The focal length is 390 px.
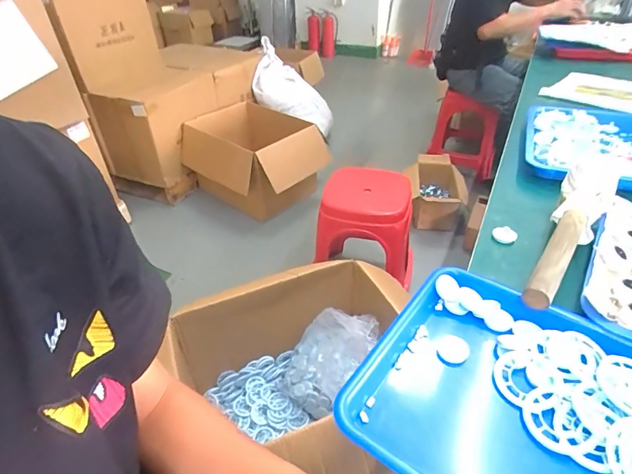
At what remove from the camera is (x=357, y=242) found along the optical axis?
159.2cm

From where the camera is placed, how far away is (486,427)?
349 mm

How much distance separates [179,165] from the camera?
1970 millimetres

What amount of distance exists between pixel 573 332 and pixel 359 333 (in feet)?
1.428

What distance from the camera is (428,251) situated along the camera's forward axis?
5.864 feet

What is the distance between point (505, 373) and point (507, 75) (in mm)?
1909

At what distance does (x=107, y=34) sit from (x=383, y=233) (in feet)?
5.635

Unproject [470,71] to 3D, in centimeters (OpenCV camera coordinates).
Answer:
(68.5, -73.4, 170.8)

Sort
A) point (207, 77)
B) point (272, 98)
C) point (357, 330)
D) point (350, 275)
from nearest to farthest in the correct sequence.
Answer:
point (357, 330), point (350, 275), point (207, 77), point (272, 98)

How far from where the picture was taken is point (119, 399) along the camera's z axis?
290 mm

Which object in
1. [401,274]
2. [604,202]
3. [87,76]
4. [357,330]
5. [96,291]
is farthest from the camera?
[87,76]

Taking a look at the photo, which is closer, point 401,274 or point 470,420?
point 470,420

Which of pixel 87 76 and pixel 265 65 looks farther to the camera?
pixel 265 65

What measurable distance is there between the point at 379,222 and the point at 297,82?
1.568 m

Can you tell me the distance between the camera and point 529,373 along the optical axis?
1.252 ft

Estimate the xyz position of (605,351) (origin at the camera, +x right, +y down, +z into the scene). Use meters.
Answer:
(0.290, 0.115, 0.387)

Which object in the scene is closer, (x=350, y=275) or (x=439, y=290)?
(x=439, y=290)

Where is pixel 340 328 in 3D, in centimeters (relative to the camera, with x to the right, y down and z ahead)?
(5.5, 20.5, 86.7)

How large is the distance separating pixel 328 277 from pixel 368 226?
0.223 meters

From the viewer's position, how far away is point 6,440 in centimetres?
19.6

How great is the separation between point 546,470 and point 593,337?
15.3 centimetres

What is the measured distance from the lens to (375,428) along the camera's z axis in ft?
1.150

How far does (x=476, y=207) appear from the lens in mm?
1581
